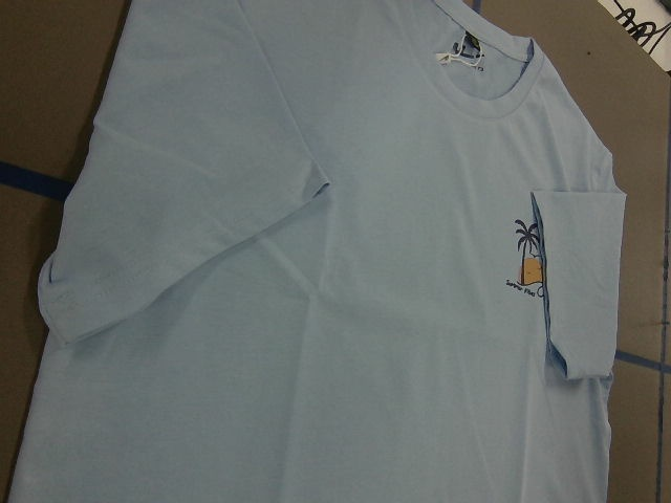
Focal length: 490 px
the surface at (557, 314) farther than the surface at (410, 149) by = 3.5in
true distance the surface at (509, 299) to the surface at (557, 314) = 2.7in
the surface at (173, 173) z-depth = 10.4in
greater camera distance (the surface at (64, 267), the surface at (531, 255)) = the surface at (531, 255)
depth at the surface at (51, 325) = 8.8in
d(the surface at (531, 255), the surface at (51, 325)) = 15.3in
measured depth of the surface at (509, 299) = 16.9in
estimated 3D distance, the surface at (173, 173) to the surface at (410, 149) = 7.2in
